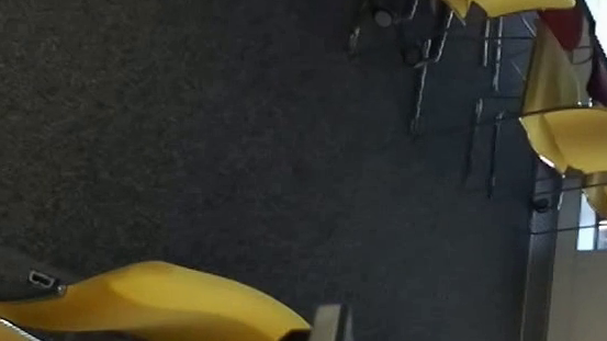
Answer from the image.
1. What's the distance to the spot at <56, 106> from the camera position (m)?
Approximately 1.82 metres
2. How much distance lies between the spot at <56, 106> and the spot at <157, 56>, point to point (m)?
Approximately 0.32 metres
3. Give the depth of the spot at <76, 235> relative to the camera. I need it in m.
Approximately 1.81 metres
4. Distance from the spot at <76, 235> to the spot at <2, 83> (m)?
Approximately 0.34 metres
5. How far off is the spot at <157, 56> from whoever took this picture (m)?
Approximately 2.06 metres
